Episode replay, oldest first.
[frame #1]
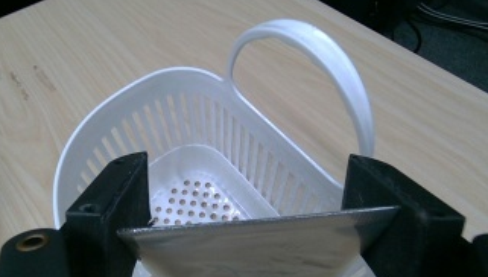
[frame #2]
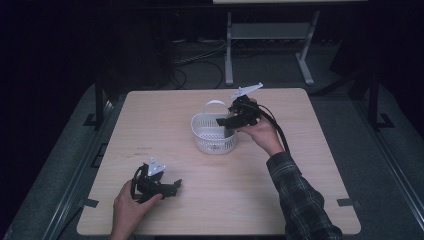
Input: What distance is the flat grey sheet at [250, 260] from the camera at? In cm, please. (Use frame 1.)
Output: 7.6 centimetres, roughly.
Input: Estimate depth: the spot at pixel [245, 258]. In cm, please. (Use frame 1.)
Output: Looks like 7.5 centimetres.
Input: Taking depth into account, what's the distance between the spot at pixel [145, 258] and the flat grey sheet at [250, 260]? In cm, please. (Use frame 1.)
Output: My estimate is 2.4 centimetres.
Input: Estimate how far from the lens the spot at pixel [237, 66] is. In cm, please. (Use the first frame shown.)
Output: Estimated at 34.5 centimetres.
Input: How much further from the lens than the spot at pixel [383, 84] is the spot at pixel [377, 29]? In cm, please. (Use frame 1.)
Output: 104.9 centimetres behind.
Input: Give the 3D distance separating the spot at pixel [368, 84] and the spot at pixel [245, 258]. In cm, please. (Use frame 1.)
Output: 29.6 centimetres
